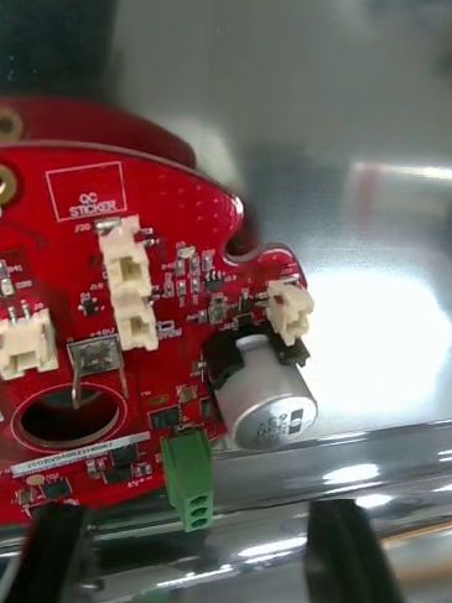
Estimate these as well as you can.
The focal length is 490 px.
- In this picture, how far from the camera is the point at column 118, row 531?
- 12.9 centimeters.
- So how far away from us is the point at column 36, row 32 in this picture?
- 6.5 centimeters.
- How much more distant than the point at column 416, row 1 is the point at column 265, row 545?
- 5.9 centimeters.
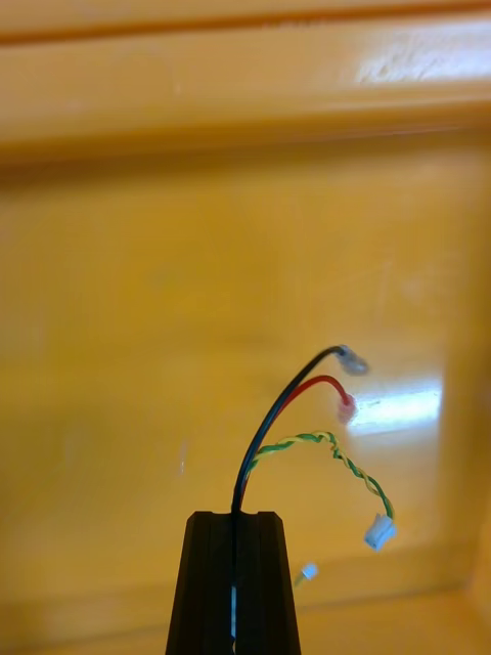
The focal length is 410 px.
- In this picture, how far from the camera is the point at column 92, row 338?
- 16.4 centimeters.
- So how far away from us is the point at column 172, row 266 in this picture?
- 15.5 centimeters.
- How much more distant than the point at column 407, row 195 is the point at column 212, row 451?
- 4.2 centimeters.
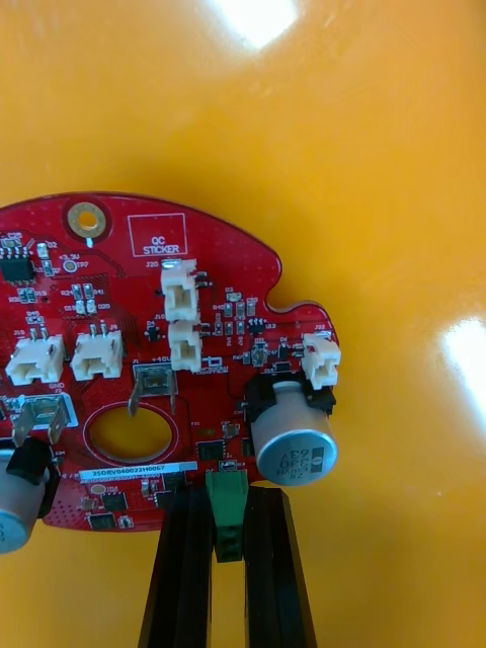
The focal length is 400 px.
- In this picture, how far from the camera is the point at column 348, row 437?
- 10.2 centimeters.
- So how far away from us is the point at column 447, row 32 in this picture?
- 7.0 centimeters.
- How much more distant than the point at column 125, row 248 is the point at column 339, row 543?
- 5.0 centimeters.
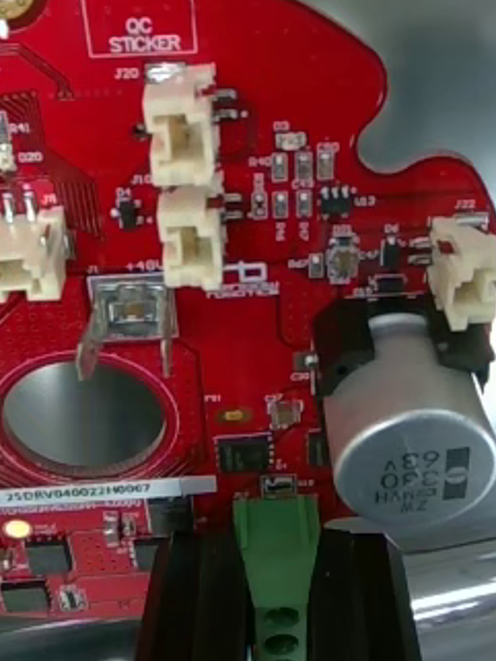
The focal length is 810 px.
- In this picture, how far from the camera is the point at column 459, row 25?
- 12.1 centimeters.
- So how far away from us is the point at column 68, row 649 in this picture?
- 17.7 centimeters.
- How much more distant than the point at column 466, row 36 is the point at column 474, row 620?
- 6.9 centimeters.
